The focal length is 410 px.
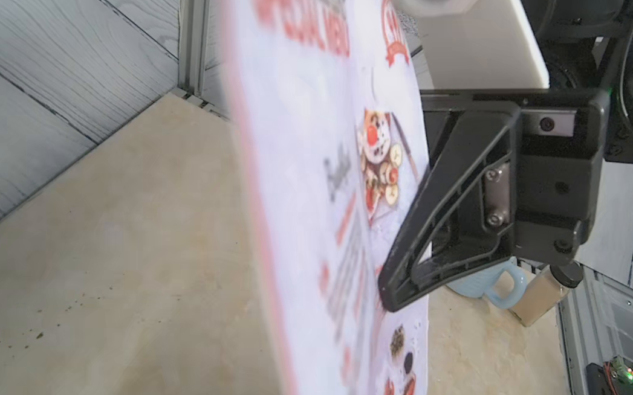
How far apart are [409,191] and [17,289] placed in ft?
1.386

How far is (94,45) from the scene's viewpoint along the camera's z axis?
19.77 inches

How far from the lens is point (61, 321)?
0.397 m

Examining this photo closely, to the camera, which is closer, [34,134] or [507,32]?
[507,32]

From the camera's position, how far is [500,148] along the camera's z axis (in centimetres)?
14.8

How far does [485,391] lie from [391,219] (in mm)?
442

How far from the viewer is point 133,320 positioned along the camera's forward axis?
41.6 centimetres

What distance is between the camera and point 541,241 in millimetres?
163

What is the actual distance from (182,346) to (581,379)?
0.521 meters

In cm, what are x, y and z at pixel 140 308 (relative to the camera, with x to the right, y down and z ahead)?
(-17.9, 10.9, 42.5)

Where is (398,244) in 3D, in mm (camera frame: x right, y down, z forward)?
(28, 15, 132)

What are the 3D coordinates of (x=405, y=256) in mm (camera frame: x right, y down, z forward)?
(30, 19, 130)

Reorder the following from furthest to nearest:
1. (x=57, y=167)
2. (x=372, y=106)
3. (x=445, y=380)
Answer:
(x=57, y=167) → (x=445, y=380) → (x=372, y=106)

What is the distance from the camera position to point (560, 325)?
0.585 metres

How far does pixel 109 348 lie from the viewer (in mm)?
391

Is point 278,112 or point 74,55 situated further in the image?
point 74,55

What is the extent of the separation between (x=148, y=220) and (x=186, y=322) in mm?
136

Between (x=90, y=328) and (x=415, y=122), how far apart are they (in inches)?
15.24

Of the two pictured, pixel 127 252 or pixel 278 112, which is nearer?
pixel 278 112

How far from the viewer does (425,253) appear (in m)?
0.148

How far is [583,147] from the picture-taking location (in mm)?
149

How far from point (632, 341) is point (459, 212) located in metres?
0.675

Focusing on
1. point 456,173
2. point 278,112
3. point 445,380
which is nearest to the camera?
point 278,112
